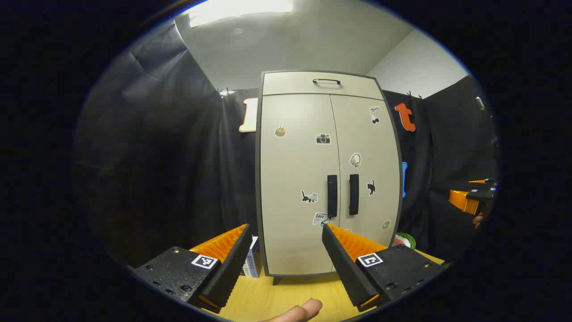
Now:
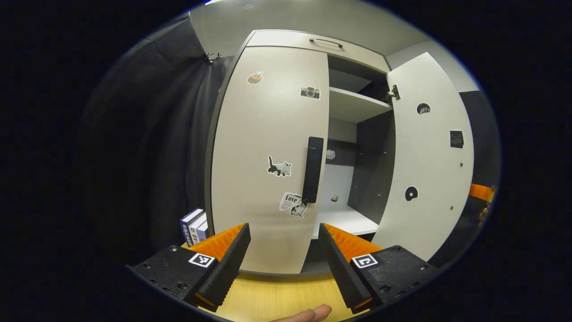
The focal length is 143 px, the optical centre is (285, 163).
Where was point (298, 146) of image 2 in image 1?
[320, 182]
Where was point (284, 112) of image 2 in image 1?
[307, 158]
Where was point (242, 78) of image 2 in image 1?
[270, 132]
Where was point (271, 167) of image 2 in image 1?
[304, 197]
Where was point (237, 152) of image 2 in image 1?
[279, 189]
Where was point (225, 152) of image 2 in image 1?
[270, 190]
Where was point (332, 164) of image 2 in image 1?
hidden
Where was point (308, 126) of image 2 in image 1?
[325, 167]
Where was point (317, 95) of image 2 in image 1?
[328, 141]
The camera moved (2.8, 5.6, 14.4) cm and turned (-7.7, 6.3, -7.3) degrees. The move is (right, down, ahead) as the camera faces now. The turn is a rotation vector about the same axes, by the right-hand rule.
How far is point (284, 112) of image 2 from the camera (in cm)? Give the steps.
Match in image 1: (307, 158)
Lens distortion: too large to triangulate
Depth ≈ 30.4 cm
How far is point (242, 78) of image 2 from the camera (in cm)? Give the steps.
Match in image 1: (270, 132)
Lens distortion: too large to triangulate
Depth ≈ 29.3 cm
